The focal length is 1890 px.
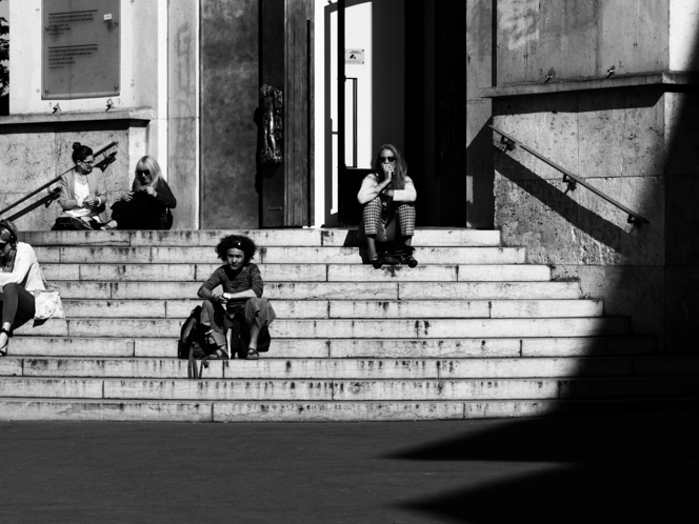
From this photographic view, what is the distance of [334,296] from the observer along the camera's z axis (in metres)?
17.9

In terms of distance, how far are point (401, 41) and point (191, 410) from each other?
30.5ft

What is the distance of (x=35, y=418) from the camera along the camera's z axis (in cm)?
1556

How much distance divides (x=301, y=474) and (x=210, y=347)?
495 centimetres

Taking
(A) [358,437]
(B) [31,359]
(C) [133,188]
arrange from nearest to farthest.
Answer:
(A) [358,437] < (B) [31,359] < (C) [133,188]

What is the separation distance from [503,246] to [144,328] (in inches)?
157

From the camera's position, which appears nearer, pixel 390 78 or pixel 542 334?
pixel 542 334

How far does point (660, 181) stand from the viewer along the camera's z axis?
58.2 ft

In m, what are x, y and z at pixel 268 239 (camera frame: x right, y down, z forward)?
(-0.81, -0.23, 19.00)

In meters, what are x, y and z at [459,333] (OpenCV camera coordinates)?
(0.99, 0.64, 17.00)

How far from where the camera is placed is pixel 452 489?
10714 mm

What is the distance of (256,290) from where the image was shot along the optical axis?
53.9 feet

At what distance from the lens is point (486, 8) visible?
1983 cm

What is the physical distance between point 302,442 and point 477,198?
721 centimetres

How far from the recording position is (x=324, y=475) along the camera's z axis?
1147 cm

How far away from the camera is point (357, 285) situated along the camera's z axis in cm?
1792

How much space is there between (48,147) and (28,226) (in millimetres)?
987

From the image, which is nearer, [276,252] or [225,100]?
[276,252]

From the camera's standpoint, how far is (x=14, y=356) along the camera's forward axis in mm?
17090

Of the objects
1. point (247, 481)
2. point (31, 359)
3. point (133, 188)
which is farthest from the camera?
point (133, 188)

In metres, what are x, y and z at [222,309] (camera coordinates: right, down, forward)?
(-1.10, 0.42, 16.45)

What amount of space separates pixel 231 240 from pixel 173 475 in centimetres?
511
